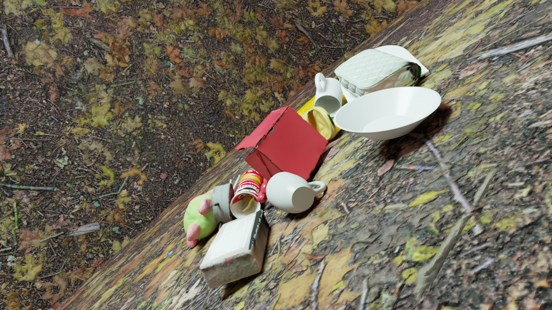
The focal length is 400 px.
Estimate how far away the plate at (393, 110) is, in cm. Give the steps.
Edge pixels: (335, 125), (441, 98)
Actual size ≈ 18.4 cm
Size in pixels = sqrt((441 - 335)^2 + (125 - 98)^2) = 109 px
Distance = focal length * actual size / size in pixels = 400 * 18.4 / 109 = 67.5 cm
